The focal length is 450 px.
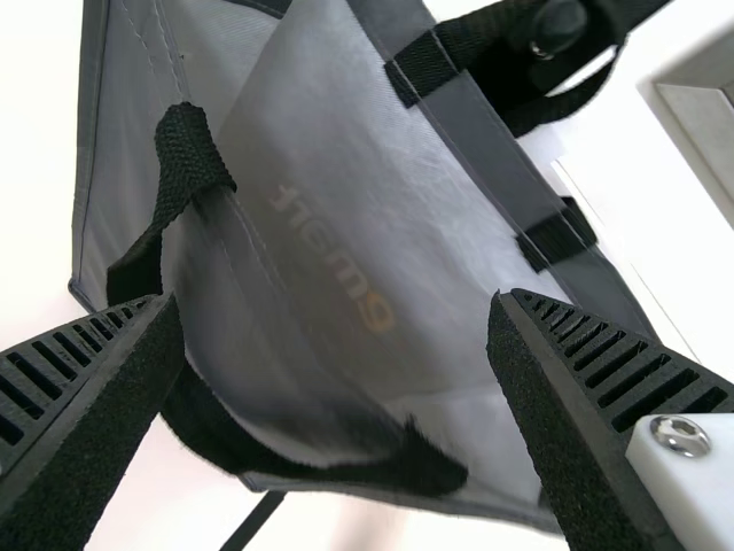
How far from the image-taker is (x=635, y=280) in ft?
1.375

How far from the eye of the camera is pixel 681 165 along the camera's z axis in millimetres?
345

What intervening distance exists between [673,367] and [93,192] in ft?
0.971

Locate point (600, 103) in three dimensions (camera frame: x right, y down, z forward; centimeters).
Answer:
(18.2, -13.3, 34.8)

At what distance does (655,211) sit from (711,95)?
9.7 cm

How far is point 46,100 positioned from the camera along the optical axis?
49.5cm

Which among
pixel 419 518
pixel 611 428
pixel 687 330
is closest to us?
pixel 611 428

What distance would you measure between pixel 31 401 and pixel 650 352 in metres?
0.107

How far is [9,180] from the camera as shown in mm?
450

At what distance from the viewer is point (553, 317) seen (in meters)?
0.099

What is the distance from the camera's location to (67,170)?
0.483 metres

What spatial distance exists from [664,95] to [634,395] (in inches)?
13.27

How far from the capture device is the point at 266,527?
0.473 metres

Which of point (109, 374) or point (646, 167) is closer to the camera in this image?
point (109, 374)

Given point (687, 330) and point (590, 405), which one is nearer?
point (590, 405)

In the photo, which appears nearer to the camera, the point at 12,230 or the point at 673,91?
the point at 673,91

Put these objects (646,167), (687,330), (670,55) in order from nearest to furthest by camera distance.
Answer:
(670,55), (646,167), (687,330)

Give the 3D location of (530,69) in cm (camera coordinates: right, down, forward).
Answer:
(7.9, -10.0, 21.7)

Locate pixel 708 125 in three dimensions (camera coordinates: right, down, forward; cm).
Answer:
(24.4, -10.7, 32.0)

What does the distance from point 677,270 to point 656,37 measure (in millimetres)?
196

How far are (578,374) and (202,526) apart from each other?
0.472 metres

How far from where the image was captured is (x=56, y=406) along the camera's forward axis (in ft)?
0.237

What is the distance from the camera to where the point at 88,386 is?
7.8 cm
